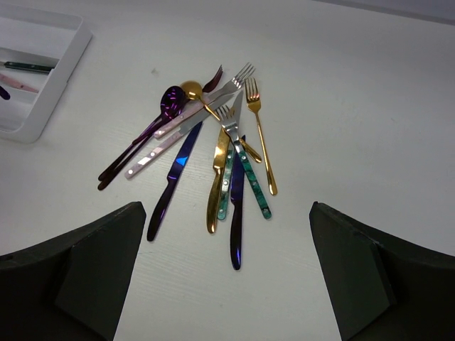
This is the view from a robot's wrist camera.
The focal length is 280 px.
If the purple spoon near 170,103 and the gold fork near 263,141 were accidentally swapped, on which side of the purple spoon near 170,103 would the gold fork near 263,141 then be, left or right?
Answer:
Left
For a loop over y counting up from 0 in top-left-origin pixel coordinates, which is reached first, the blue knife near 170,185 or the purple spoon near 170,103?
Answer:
The purple spoon
